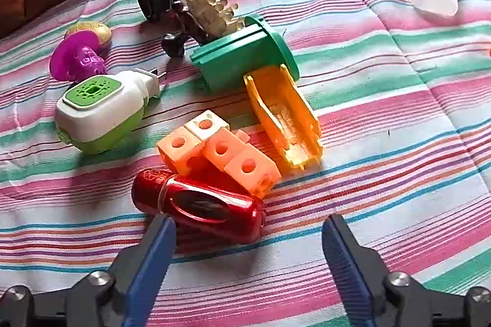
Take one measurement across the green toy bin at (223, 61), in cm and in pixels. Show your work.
Physical span ≈ 5.8 cm
Edge pixels: (209, 88), (283, 40)
Span in the image = √((283 - 209)² + (88 - 40)²) = 88 px
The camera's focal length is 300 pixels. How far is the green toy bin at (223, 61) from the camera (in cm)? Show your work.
Depth = focal length × physical span / span in the image = 300 × 5.8 / 88 = 19.8 cm
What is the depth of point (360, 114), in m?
0.183
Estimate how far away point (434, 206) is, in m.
0.140
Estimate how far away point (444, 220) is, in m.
0.135
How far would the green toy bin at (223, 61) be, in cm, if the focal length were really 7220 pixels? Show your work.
Depth = focal length × physical span / span in the image = 7220 × 5.8 / 88 = 475.9 cm
